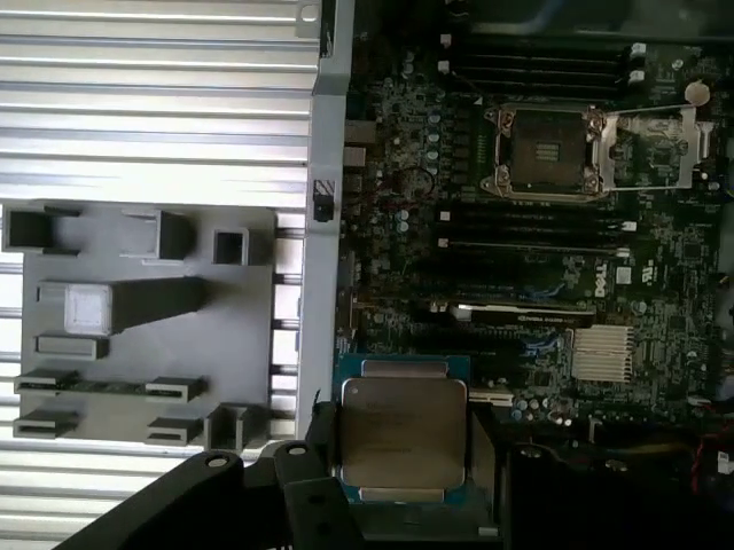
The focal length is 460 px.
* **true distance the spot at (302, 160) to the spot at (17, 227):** 0.23 m
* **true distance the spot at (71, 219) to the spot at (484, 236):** 0.35 m
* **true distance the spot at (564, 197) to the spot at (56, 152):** 0.43 m
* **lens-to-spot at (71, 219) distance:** 0.39 m
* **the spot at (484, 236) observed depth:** 0.36 m
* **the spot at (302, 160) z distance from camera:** 0.39 m
